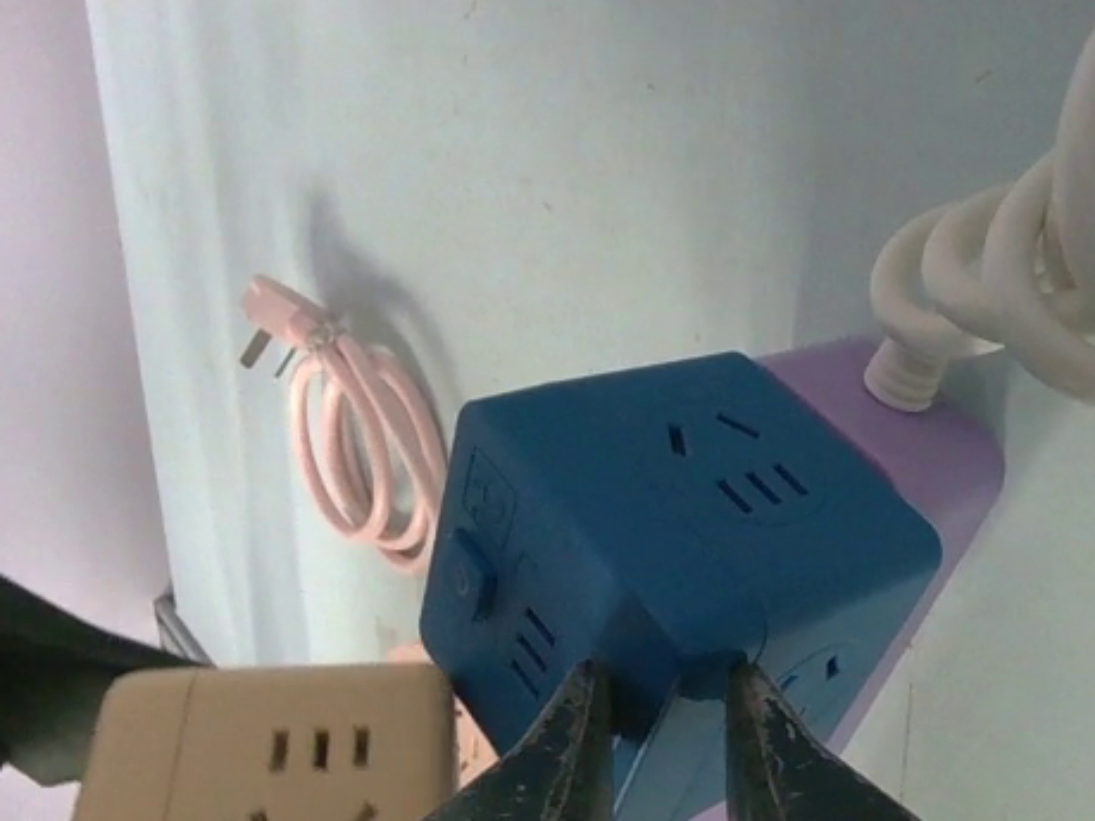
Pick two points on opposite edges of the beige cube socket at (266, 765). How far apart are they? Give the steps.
Real size ≈ 5.8 cm
Edge pixels: (89, 765), (453, 765)
Size in the image = 453 - 89 = 364 px
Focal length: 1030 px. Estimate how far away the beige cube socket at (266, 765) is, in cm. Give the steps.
Distance = focal length × real size / size in the image = 1030 × 5.8 / 364 = 16.4 cm
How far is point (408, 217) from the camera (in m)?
0.355
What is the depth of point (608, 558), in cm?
14.2
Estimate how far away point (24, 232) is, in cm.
69.5
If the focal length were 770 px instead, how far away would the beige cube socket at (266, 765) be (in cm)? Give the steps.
Distance = focal length × real size / size in the image = 770 × 5.8 / 364 = 12.3 cm
